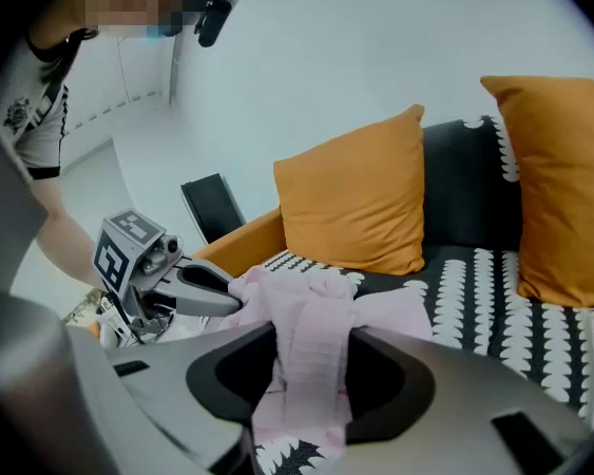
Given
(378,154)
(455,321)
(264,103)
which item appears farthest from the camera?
(264,103)

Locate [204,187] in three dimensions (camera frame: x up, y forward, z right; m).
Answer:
(0.472, 1.390, -0.881)

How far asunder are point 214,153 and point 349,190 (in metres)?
1.53

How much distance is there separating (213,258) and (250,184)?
0.71 m

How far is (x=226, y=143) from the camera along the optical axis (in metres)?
1.15

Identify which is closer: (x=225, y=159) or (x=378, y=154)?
(x=378, y=154)

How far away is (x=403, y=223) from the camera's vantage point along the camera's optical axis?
286 mm

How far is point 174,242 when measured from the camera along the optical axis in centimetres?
19.3

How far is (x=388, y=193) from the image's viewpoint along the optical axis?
0.936 ft

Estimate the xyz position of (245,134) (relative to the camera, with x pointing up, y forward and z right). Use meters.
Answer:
(0.664, 0.926, -0.345)

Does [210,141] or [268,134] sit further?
[210,141]

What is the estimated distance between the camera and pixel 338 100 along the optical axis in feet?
1.50

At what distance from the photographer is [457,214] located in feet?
0.95

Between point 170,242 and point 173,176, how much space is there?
7.699 ft

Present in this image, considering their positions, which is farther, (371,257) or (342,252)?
(342,252)

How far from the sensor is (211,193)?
1.44 m

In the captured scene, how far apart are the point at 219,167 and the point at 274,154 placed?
0.85m

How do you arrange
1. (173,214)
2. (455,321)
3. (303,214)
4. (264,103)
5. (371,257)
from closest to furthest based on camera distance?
(455,321) → (371,257) → (303,214) → (264,103) → (173,214)

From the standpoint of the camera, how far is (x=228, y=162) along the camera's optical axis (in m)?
1.25

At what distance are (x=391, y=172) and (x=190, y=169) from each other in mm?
2453

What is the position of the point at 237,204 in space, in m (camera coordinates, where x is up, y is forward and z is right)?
(0.315, 1.475, -0.562)

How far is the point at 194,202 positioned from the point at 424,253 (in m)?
1.68

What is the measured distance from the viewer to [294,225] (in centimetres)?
53.3
